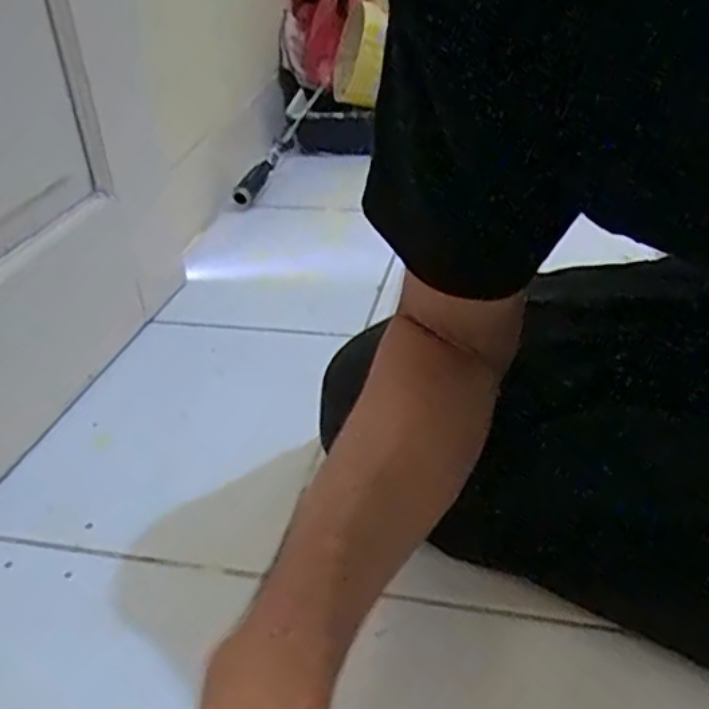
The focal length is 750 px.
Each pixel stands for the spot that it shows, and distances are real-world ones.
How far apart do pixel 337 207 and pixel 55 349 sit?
1.631ft

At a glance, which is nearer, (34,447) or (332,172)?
(34,447)

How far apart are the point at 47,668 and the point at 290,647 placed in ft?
0.836

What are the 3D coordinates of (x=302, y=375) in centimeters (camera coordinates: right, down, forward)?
(-4.7, 1.9, 68.4)

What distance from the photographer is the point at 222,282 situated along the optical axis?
33.67 inches

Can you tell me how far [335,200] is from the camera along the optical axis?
40.89 inches

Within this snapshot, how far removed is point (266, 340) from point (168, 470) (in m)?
0.185

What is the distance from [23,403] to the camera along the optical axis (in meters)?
0.616

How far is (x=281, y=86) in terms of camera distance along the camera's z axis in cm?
115.5

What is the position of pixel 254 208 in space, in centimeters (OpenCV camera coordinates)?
(-13.1, -19.1, 98.4)

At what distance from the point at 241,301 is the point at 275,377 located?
16.1 centimetres

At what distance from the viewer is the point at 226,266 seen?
0.884 metres

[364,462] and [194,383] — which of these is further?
[194,383]

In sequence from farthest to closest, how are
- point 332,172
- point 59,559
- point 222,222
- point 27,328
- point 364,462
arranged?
point 332,172 → point 222,222 → point 27,328 → point 59,559 → point 364,462

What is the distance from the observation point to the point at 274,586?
310mm

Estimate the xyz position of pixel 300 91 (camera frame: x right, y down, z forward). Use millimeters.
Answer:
(-85, -412, 1177)

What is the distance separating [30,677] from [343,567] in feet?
0.871

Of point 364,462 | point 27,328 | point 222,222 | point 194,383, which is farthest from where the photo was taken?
point 222,222

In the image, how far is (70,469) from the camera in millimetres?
610

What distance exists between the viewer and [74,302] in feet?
2.163

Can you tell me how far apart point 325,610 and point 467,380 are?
16.3 cm

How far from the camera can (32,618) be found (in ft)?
1.612

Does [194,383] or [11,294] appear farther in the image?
[194,383]
